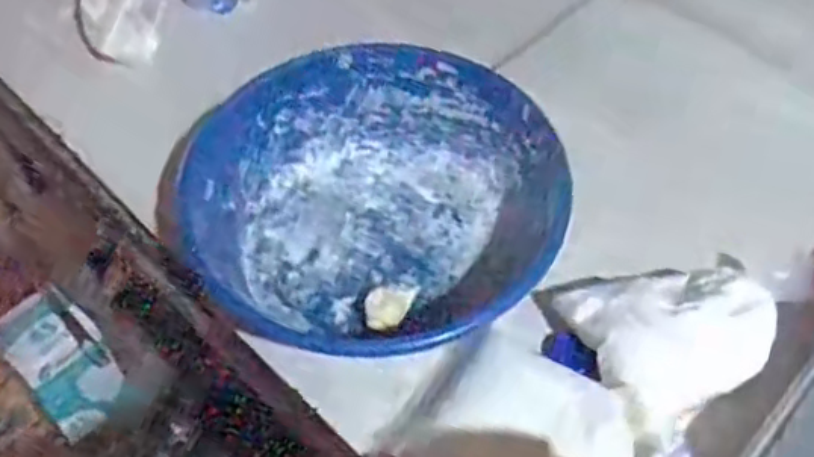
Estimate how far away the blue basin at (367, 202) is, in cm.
62.6
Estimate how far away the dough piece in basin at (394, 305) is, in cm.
59.1
